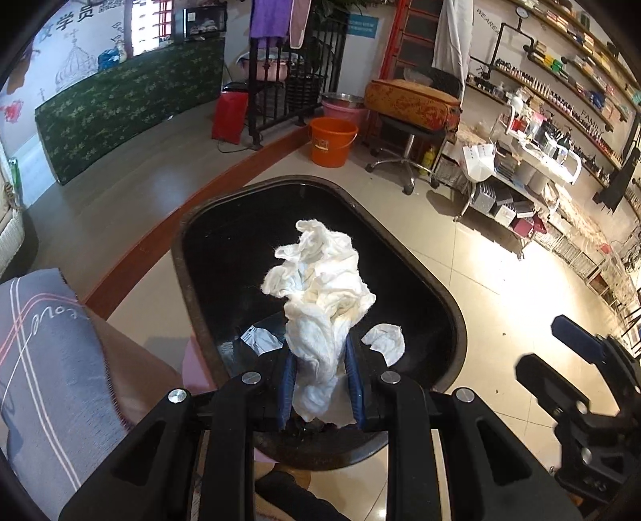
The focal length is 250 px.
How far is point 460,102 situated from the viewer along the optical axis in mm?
963

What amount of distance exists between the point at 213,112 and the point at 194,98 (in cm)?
40.2

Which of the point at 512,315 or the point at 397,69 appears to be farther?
the point at 397,69

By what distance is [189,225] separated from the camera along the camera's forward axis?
230mm

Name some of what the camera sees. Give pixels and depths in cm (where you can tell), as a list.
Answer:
- grey cushion (43,360)
- small white scrap (384,339)
- trash bin (448,304): 20.1 cm
- crumpled tissue wad (320,296): 9.2 cm
- printed wrapper (258,339): 44.7 cm

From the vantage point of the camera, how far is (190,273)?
0.193m

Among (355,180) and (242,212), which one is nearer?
(242,212)

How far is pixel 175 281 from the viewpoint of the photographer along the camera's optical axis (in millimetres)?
843

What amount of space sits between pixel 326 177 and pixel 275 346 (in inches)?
45.04

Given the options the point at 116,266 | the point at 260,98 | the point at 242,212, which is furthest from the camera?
the point at 260,98

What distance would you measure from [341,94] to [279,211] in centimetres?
171.7

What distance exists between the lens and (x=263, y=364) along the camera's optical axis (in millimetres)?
87

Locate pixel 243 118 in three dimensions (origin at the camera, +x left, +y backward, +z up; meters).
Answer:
(0.444, -1.152, 0.850)

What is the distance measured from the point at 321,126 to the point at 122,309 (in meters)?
1.467

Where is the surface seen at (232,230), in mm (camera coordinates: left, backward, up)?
(113, -294, 49)

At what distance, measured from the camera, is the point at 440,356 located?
0.626ft

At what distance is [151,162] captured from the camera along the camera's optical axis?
1105 mm

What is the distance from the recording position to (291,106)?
1.431 metres
